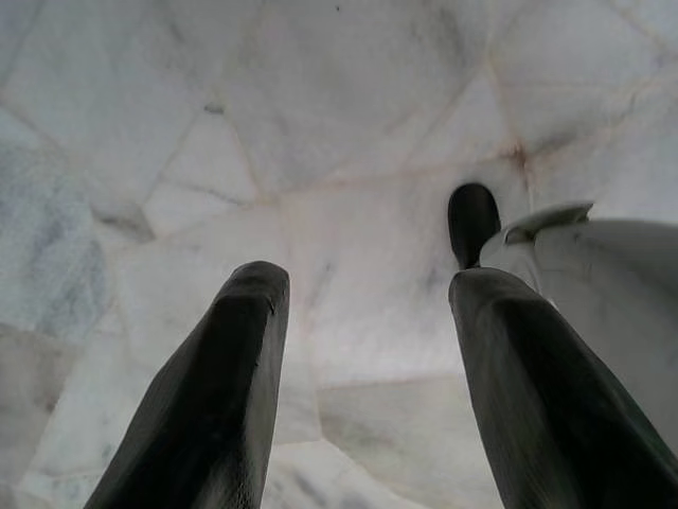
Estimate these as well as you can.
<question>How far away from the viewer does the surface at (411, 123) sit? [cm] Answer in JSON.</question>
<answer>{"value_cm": 62}</answer>
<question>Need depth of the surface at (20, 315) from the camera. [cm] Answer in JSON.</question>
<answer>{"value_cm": 78}</answer>
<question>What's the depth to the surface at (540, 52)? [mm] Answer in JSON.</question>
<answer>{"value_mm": 588}</answer>
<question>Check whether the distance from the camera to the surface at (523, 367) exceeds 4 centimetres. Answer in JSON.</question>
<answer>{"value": true}</answer>
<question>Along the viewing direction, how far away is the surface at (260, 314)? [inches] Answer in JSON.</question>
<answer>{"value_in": 3}</answer>
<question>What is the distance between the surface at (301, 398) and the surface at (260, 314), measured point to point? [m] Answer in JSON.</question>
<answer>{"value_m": 0.67}</answer>
